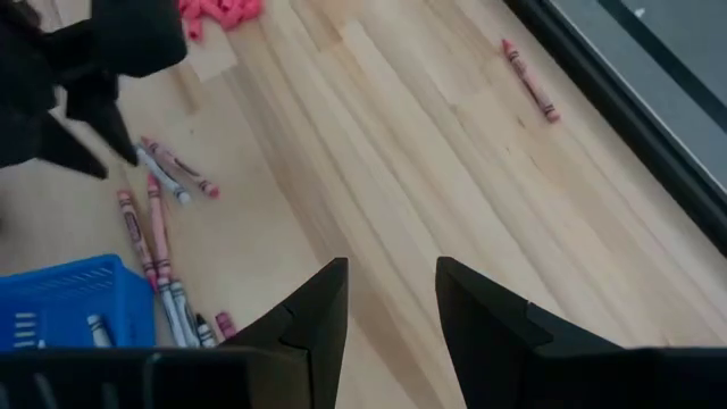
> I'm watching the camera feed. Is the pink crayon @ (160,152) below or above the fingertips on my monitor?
above
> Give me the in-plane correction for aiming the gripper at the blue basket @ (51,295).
left 240 mm and down 101 mm
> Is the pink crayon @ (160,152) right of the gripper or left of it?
left
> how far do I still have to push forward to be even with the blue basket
about 135 mm
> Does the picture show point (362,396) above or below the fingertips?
below
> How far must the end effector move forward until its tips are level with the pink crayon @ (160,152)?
about 222 mm
